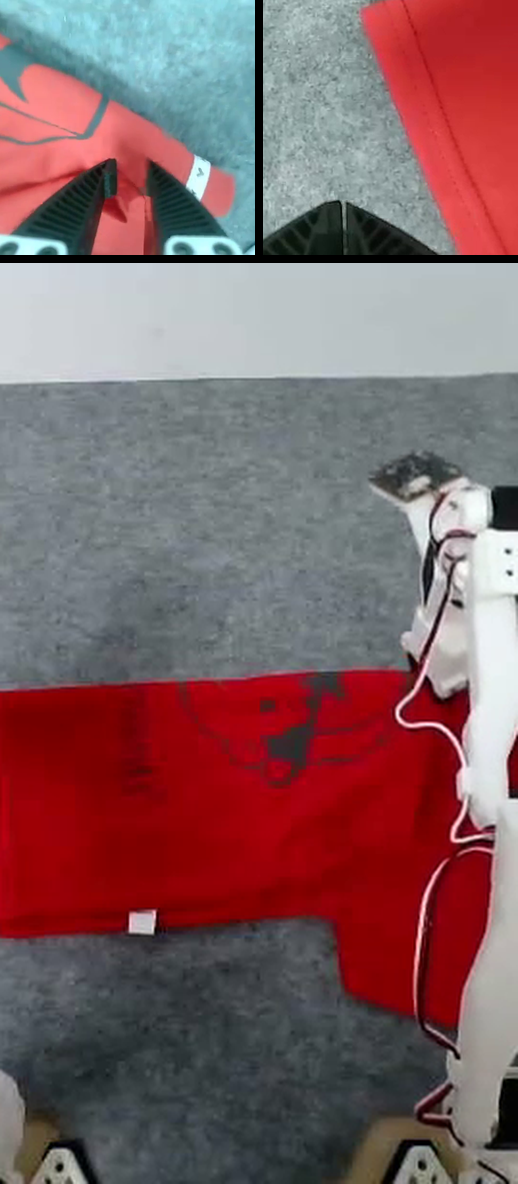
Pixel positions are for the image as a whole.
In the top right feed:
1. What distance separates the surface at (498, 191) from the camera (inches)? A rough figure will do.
about 7in
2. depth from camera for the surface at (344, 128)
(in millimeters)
about 205mm
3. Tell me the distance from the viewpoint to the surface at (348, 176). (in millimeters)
about 206mm
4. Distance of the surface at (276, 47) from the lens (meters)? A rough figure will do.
about 0.21m
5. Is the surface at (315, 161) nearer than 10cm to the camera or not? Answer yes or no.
no
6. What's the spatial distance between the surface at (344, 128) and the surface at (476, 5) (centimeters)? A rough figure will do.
about 7cm
